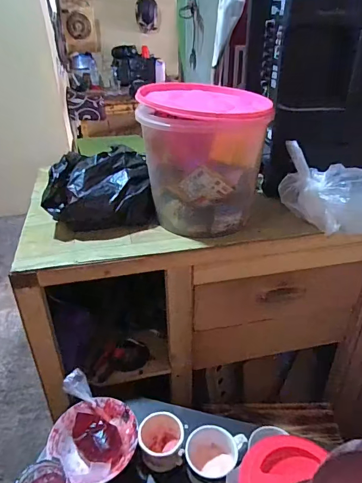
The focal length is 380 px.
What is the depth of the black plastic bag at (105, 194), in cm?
80.4
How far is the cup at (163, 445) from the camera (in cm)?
67.1
